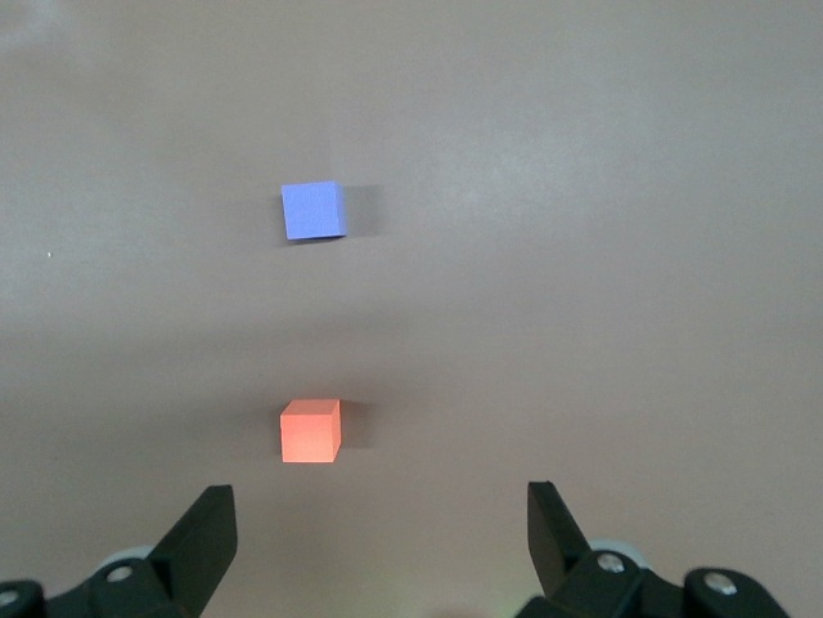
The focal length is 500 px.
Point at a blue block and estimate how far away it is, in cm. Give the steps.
Position in the image: (313, 205)
Edge pixels: (285, 213), (344, 207)
Size in the image = √((344 - 285)² + (213 - 207)²) = 59 px
Physical size ≈ 6.5 cm
Depth = focal length · physical size / size in the image = 500 · 6.5 / 59 = 55.1 cm
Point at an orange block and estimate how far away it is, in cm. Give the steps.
Position in the image: (310, 421)
Edge pixels: (310, 399), (310, 461)
Size in the image = 461 - 399 = 62 px
Physical size ≈ 7.7 cm
Depth = focal length · physical size / size in the image = 500 · 7.7 / 62 = 62.1 cm
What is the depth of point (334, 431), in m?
0.606
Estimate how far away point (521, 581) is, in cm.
68.8
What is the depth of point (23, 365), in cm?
65.1
